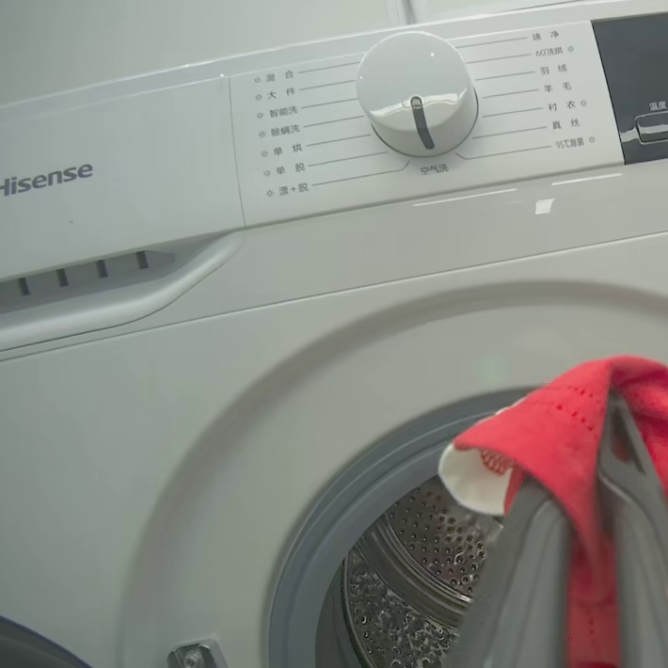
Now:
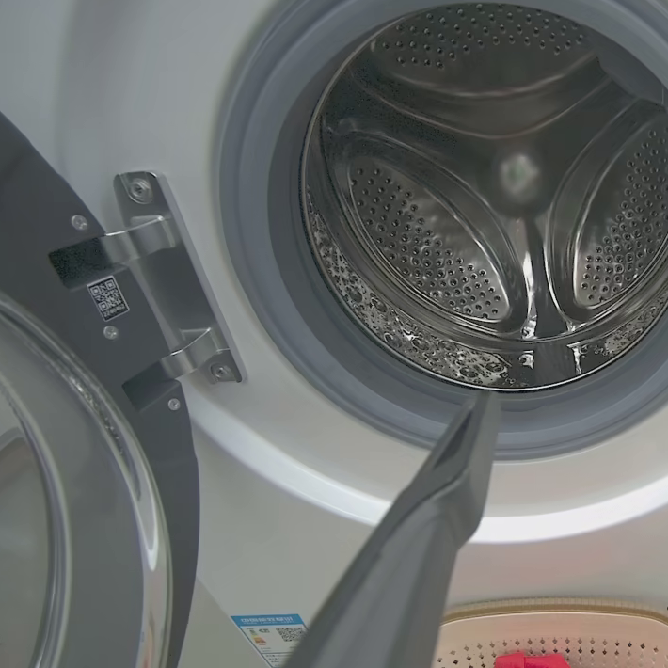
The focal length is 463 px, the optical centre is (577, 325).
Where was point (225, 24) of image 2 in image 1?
[279, 506]
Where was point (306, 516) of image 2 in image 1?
out of view
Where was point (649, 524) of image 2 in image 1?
out of view
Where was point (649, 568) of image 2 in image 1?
out of view
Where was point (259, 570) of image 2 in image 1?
out of view
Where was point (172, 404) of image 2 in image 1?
out of view
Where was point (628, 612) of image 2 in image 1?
out of view
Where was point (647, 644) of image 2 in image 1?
out of view
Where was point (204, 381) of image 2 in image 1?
out of view
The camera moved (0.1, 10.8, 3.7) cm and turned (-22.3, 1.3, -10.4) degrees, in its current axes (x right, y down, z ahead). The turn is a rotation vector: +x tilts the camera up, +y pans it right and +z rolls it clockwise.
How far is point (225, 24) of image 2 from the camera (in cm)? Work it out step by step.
In image 1: (279, 506)
Lens distortion: too large to triangulate
Depth ≈ 19.9 cm
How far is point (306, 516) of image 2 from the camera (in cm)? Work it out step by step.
In image 1: out of view, so can't triangulate
Depth ≈ 31.8 cm
